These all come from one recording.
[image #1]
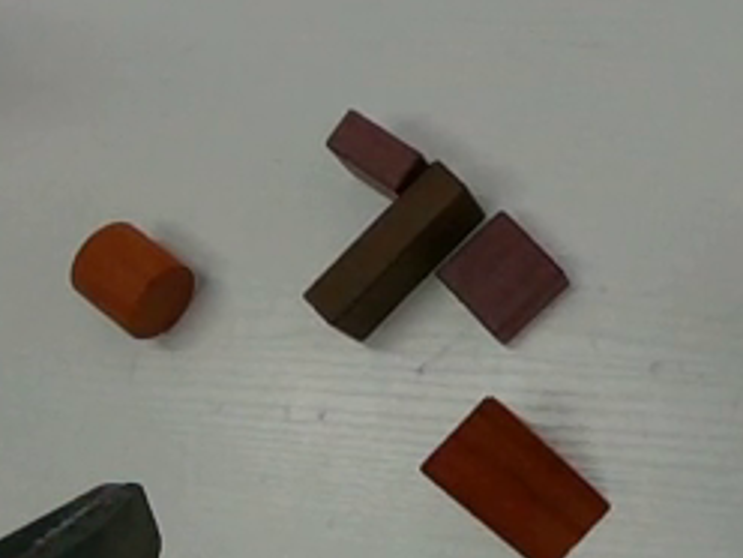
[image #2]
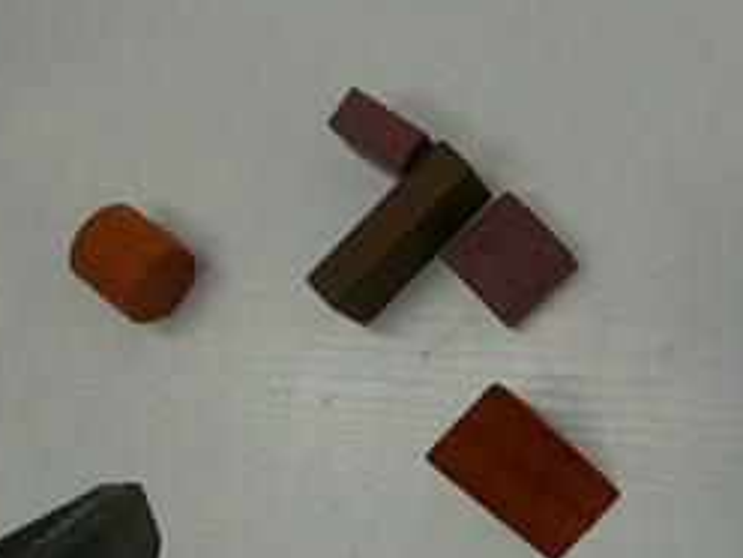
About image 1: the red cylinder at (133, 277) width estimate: 3.9 centimetres.
